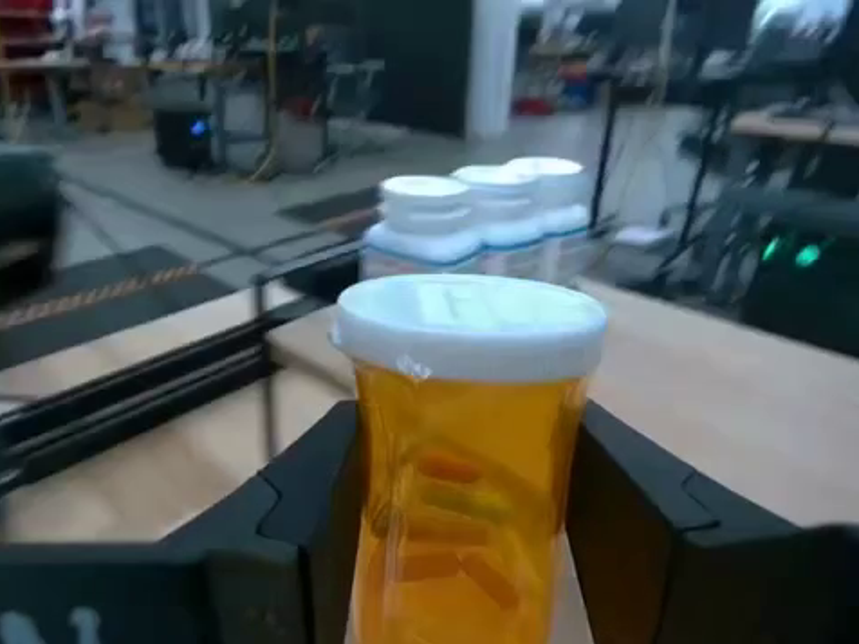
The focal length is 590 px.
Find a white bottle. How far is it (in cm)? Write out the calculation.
Location: (423, 240)
Edge pixels: (371, 228), (470, 222)
Apparent span = √((470 − 371)² + (228 − 222)²) = 99 px
Physical span ≈ 4.8 cm
Depth = focal length × physical span ÷ apparent span = 590 × 4.8 ÷ 99 = 28.6 cm
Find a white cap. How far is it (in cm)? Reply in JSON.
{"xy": [558, 174], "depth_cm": 30.6}
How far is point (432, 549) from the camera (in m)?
0.092
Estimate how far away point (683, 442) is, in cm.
24.5
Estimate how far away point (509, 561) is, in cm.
9.2
